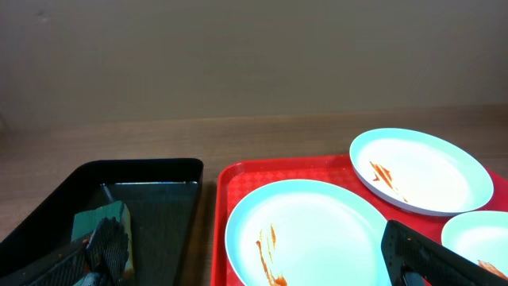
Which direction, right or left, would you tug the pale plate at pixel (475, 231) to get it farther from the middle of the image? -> right
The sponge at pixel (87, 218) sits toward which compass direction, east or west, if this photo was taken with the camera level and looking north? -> west
